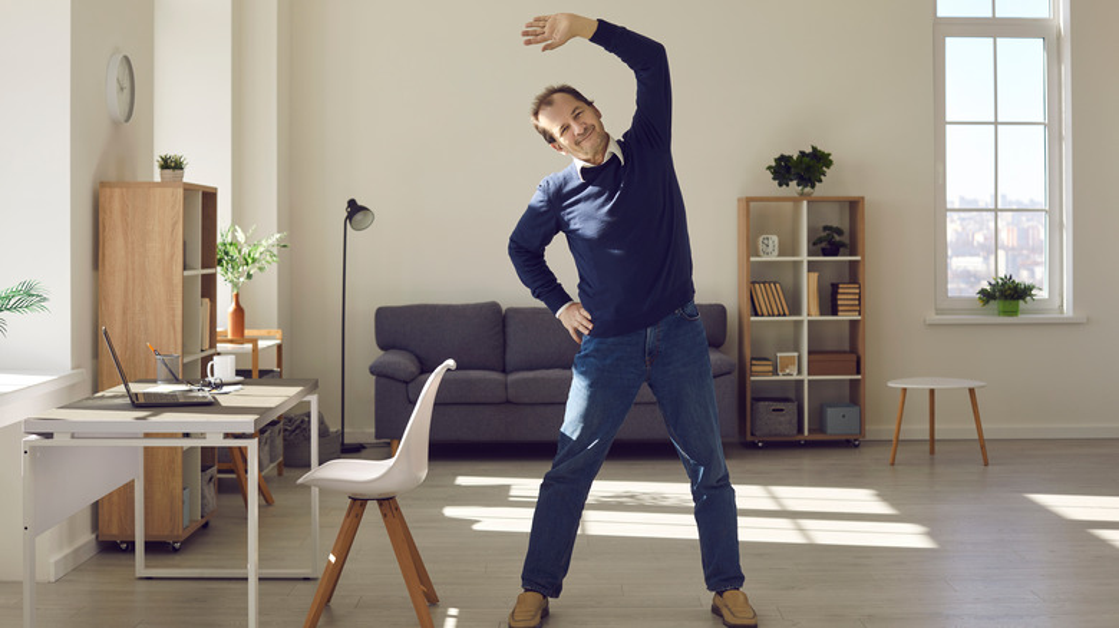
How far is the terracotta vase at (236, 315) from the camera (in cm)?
541.8
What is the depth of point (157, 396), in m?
3.090
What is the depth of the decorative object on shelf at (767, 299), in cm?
655.9
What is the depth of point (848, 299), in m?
6.531
